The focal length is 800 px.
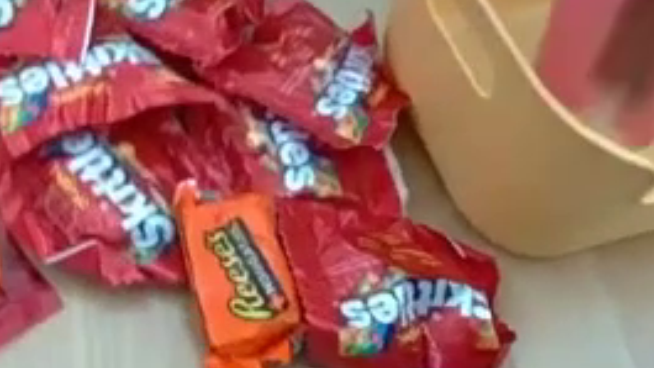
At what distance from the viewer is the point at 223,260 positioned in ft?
0.80

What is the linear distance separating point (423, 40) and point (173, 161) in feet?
0.32

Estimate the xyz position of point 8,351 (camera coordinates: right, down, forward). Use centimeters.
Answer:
(-9.5, 5.0, 22.8)

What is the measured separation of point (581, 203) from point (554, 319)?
0.05 metres

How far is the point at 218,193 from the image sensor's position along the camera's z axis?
25.7 cm

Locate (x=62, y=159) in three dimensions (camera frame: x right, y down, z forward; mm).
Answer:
(-84, -8, 252)

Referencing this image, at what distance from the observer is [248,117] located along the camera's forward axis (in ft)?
0.93

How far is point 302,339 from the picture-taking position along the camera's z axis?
0.798 feet

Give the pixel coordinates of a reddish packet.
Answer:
[645,1]

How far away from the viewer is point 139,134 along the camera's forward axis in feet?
0.89

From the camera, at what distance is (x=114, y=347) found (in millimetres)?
238

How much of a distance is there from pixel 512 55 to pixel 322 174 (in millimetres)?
76

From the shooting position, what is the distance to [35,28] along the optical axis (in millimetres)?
267

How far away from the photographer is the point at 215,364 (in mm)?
237

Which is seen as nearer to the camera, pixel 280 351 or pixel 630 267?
pixel 280 351

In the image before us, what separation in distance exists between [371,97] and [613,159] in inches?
3.80
